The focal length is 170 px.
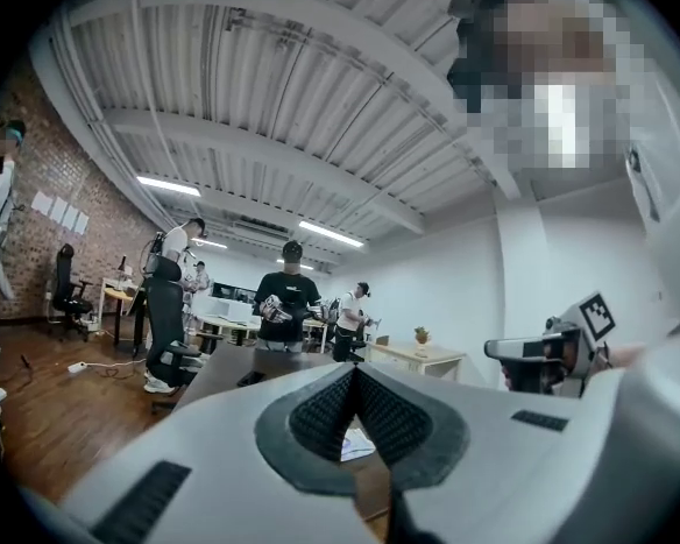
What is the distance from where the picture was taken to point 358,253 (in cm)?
466.2

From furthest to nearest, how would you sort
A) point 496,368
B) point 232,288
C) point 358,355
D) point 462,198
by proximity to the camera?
point 232,288 > point 358,355 > point 462,198 > point 496,368

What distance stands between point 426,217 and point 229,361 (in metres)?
3.32

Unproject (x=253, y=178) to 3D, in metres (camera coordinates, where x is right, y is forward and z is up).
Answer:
(-1.472, 2.627, 1.564)

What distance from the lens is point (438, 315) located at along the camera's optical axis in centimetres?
239.6

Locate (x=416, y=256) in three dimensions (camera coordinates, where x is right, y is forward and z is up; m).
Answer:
(1.369, 2.982, 0.277)

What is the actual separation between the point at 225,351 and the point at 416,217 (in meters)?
3.09

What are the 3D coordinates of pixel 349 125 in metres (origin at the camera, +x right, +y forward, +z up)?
(0.084, 1.572, 1.581)

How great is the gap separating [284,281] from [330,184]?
1460 mm

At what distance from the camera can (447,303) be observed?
230.4 centimetres

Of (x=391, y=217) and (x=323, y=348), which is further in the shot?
(x=323, y=348)

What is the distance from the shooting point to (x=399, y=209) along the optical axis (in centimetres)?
261.1

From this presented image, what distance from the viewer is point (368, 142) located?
1.75 meters

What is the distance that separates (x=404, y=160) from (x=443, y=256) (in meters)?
1.56

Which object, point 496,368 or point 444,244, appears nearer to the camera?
point 496,368

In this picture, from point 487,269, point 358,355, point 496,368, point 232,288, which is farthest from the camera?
point 232,288

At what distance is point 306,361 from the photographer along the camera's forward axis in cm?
107.2

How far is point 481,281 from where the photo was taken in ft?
6.29

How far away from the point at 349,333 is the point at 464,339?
1.62 meters

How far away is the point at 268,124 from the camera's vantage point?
163.0 cm

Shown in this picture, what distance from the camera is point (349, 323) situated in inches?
99.23

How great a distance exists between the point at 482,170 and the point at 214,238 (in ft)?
20.69
